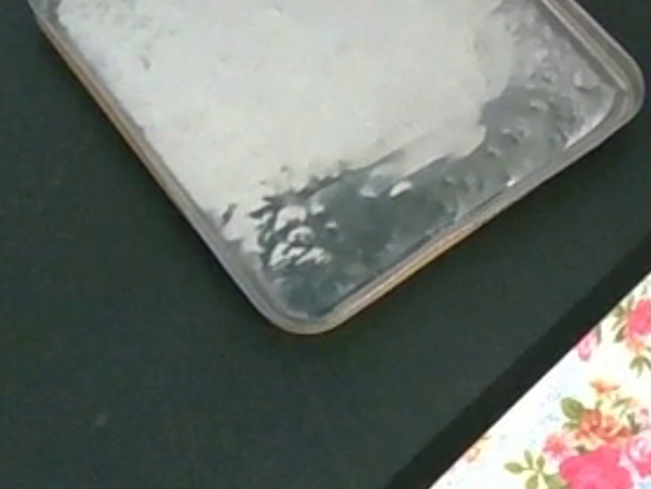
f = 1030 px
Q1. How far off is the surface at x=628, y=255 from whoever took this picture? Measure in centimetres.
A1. 38.8 centimetres

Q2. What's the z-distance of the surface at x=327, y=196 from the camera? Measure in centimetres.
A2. 39.3 centimetres

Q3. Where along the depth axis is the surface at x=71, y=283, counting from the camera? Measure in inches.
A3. 14.9 inches

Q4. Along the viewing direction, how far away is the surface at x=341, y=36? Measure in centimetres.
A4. 42.4 centimetres

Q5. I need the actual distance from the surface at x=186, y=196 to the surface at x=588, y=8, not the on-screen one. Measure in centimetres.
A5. 19.1 centimetres

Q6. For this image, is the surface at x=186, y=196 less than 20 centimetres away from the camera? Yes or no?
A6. No

